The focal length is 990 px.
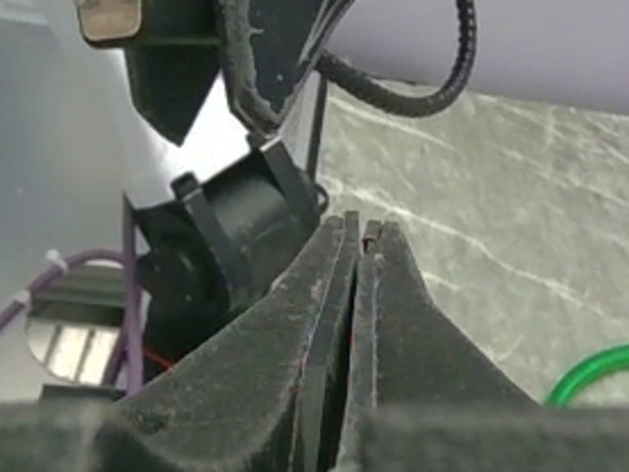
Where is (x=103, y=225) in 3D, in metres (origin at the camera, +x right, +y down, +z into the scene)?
(-0.136, -0.008, 0.659)

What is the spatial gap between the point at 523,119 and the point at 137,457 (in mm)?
759

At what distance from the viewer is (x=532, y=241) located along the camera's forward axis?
0.69 meters

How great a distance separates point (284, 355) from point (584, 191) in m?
0.67

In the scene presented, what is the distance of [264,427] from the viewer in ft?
0.24

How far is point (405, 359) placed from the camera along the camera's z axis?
92 millimetres

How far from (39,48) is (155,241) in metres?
0.31

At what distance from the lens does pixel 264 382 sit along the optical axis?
87 mm

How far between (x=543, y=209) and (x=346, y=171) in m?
0.15

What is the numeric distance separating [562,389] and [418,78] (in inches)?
12.22

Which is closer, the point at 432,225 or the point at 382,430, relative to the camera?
the point at 382,430

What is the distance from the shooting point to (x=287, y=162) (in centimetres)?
51.7

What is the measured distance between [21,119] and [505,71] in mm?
381

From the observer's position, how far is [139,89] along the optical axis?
196 mm

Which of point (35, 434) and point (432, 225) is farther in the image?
point (432, 225)

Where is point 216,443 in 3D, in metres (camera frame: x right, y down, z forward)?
(-0.007, 0.014, 0.072)

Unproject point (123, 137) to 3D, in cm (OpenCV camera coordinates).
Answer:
(-9.5, -5.0, 50.1)

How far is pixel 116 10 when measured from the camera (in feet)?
0.57

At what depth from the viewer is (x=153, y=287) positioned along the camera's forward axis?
540mm

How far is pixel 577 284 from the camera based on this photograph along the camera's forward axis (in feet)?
2.20
